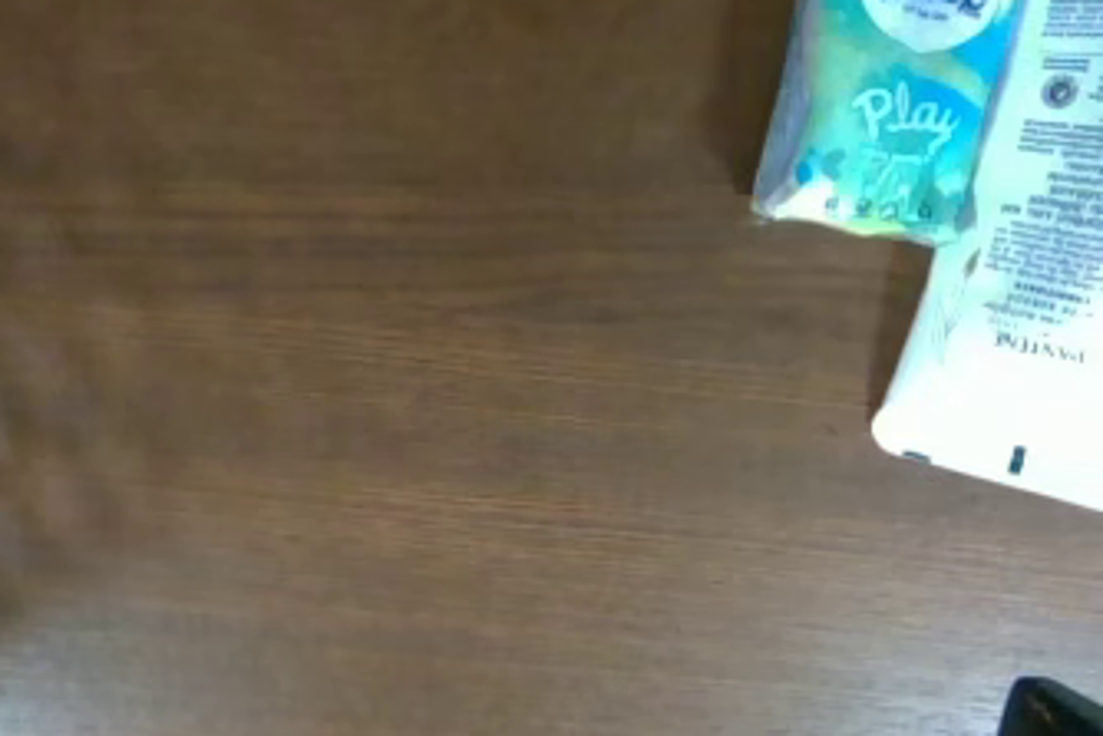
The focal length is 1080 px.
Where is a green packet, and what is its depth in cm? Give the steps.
Location: (906, 14)
Endpoints: (788, 61), (985, 104)
Span in the image = sqrt((985 - 788)^2 + (104 - 61)^2) = 202 px
Real span ≈ 4.9 cm
Distance = focal length * real span / span in the image = 1080 * 4.9 / 202 = 26.2 cm
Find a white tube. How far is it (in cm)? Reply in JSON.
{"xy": [1031, 404], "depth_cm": 27.7}
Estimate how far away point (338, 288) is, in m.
0.317
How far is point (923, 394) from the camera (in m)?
0.296
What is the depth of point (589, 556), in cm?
32.7
